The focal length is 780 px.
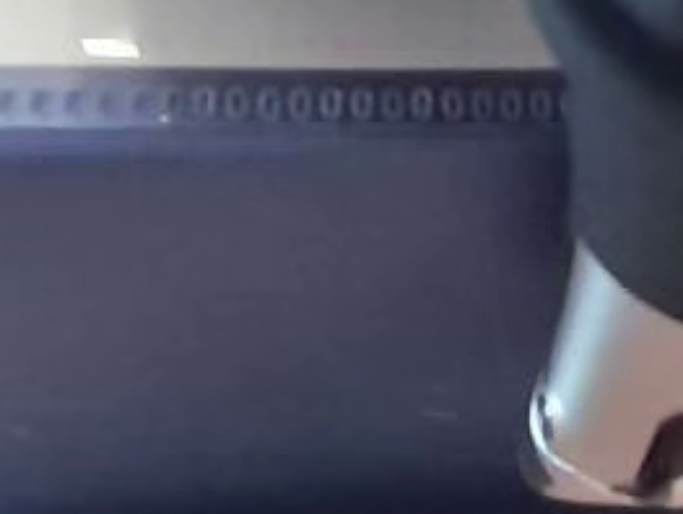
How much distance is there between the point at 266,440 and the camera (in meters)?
0.17

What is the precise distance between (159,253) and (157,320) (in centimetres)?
2.1

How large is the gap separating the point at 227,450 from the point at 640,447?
0.343 ft

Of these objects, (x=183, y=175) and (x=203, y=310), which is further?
(x=203, y=310)

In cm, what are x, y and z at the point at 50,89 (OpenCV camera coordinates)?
(-3.2, -1.9, 9.5)

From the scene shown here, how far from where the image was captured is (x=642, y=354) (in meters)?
0.08

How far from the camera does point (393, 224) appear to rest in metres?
0.10

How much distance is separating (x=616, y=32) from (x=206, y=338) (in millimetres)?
91

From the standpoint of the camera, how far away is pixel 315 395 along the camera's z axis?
0.474 ft

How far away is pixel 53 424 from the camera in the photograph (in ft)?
0.56

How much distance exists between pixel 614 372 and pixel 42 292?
85 millimetres

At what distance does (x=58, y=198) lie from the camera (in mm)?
103

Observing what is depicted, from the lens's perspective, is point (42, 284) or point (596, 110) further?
point (42, 284)

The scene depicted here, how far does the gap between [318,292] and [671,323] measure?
0.06 metres

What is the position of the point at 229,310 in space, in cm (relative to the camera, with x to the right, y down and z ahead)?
(-1.6, 0.8, 12.4)

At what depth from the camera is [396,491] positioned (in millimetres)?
175

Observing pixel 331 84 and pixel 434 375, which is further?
pixel 434 375

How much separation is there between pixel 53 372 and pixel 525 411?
83 millimetres

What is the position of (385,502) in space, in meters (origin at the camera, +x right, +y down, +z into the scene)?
(0.011, 0.054, 0.181)

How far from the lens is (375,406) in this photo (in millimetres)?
143

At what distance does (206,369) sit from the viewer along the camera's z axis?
0.467ft

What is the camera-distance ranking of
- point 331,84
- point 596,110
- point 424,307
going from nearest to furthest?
point 596,110, point 331,84, point 424,307

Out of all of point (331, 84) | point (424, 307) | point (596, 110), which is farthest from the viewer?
point (424, 307)
